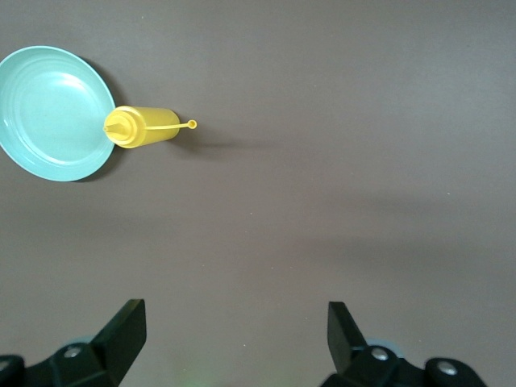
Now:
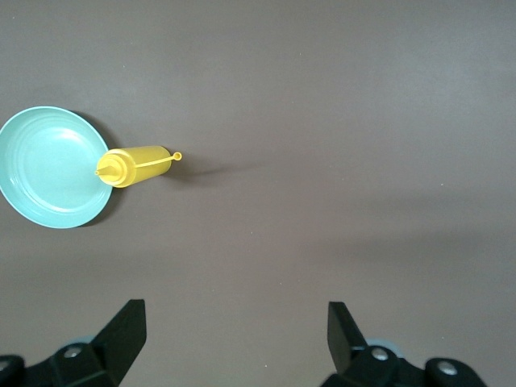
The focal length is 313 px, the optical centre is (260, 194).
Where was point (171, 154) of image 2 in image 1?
[183, 120]
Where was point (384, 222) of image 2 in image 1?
[385, 222]
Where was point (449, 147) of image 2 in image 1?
[464, 157]
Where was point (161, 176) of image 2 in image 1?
[167, 141]
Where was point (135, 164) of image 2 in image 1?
[145, 126]
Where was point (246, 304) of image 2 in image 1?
[234, 283]
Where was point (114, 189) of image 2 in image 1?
[116, 147]
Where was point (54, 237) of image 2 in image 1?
[45, 188]
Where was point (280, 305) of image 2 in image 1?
[269, 289]
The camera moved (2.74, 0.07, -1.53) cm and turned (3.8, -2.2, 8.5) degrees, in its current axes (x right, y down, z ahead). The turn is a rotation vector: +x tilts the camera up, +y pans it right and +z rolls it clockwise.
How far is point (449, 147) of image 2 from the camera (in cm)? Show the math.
Match in image 1: (464, 157)
Lens distortion: small
Without the rotation = (464, 157) rotated by (-3.8, 2.2, -8.5) degrees = (473, 146)
Disparity in x = 473 − 449 = 24 px
Pixels from centre = 473 − 260 = 213 px
Depth = (focal length × move right − pixels from centre × move ahead) ÷ disparity = (313 × 2.74 − 213 × (-1.53)) ÷ 24 = (857.62 − (-325.89)) ÷ 24 = 1183.51 ÷ 24 = 49.3 cm
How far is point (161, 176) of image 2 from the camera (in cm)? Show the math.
Match in image 1: (167, 141)
Lens distortion: small
Without the rotation = (167, 141) rotated by (-3.8, 2.2, -8.5) degrees = (175, 176)
Disparity in x = 175 − 161 = 14 px
Pixels from centre = 175 − 260 = -85 px
Depth = (focal length × move right − pixels from centre × move ahead) ÷ disparity = (313 × 2.74 − (-85) × (-1.53)) ÷ 14 = (857.62 − 130.05) ÷ 14 = 727.57 ÷ 14 = 52.0 cm
